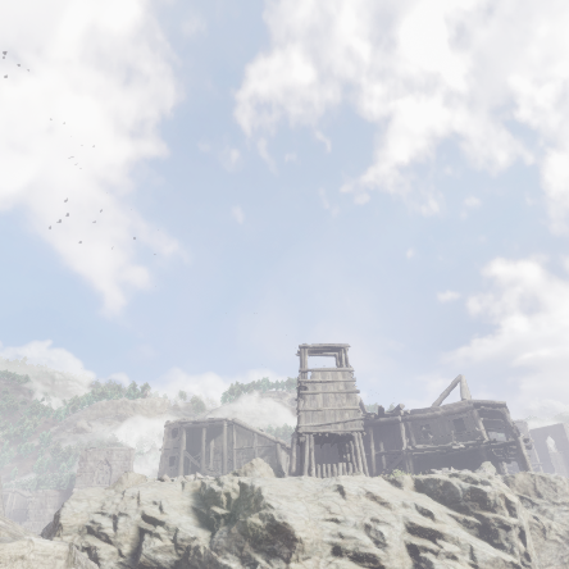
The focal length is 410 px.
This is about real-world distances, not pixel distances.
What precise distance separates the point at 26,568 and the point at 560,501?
65.1 feet

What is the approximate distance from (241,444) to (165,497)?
28180 mm

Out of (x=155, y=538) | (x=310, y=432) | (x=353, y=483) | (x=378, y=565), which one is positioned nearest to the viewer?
(x=378, y=565)

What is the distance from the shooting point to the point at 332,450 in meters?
31.1

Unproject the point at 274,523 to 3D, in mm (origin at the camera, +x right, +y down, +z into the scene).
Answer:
(-283, 7603, 12015)

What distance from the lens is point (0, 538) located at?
4004mm

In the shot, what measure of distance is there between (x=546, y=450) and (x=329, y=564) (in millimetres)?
71734

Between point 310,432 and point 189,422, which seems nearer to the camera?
point 310,432

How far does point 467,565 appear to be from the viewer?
1255cm

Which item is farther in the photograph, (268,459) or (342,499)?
(268,459)

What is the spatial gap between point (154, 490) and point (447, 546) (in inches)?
434

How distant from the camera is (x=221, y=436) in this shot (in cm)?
4268

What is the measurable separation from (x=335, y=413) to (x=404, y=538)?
33.9ft

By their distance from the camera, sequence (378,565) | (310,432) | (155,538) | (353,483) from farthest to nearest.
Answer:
(310,432) > (353,483) > (155,538) > (378,565)

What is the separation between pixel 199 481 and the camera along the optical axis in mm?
16202

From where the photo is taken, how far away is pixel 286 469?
136 feet

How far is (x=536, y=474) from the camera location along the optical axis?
17.2 metres

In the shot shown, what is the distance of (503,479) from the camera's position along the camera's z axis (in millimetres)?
18014

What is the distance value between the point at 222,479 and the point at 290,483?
262 cm

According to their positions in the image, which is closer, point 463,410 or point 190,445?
point 463,410

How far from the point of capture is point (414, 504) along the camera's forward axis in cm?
1410

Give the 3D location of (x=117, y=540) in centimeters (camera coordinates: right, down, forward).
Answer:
(-578, 908, 1363)

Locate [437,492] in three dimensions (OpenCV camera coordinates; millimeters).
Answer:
(6335, 8824, 15771)
